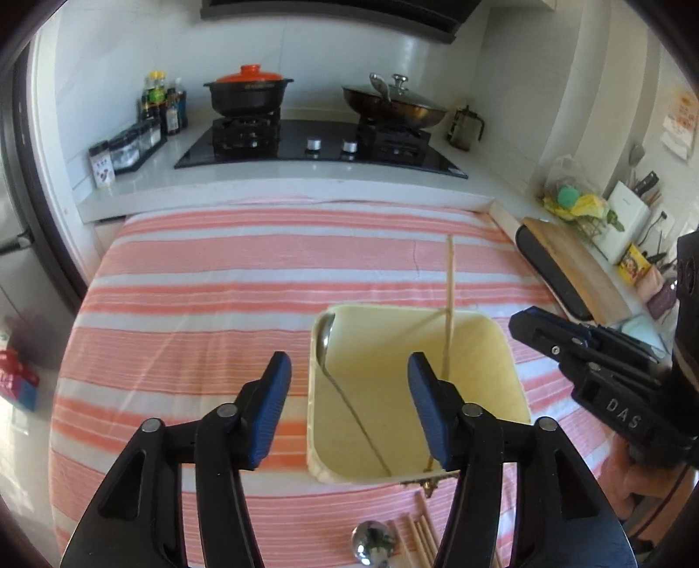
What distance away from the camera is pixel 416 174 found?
0.60 metres

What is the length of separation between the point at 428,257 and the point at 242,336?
331 mm

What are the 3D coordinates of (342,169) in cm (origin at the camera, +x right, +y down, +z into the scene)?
(-0.9, -25.6, 54.1)

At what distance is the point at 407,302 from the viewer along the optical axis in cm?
37.9

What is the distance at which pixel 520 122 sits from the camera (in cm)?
64.9

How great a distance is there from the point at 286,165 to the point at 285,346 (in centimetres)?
40.0

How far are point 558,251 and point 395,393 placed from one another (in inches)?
18.71

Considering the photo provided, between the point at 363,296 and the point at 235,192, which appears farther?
the point at 235,192

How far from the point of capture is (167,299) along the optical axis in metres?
0.31

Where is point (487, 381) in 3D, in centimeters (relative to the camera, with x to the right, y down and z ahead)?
(12.1, 8.0, 20.1)

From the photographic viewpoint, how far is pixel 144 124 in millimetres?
483

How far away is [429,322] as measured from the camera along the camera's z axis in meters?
0.22

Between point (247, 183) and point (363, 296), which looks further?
point (247, 183)

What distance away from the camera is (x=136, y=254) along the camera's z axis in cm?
35.7

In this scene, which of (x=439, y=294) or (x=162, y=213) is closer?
(x=439, y=294)

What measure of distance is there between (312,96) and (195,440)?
1071 mm

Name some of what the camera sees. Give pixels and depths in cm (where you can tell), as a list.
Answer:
- cream tub [502, 350]: 19.6 cm
- spoon [326, 345]

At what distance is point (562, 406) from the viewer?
0.28 metres
